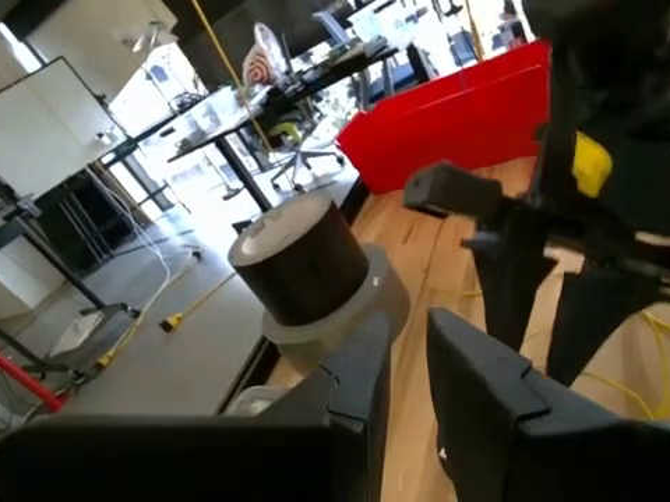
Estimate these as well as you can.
Is the spot at 177,280 more in the foreground than the spot at 639,262?
=> no
How far off is the spot at 420,202 from the spot at 140,149 (cm)? Roughly is fine.
=> 444
depth of the spot at 420,202
[cm] Roughly is fine.
=> 21
How far off is the spot at 53,347 from whoever took this picture (cm)? Roughly is fine.
=> 308
which one closer to camera, the spot at 504,156 or the spot at 476,226?
=> spot at 476,226
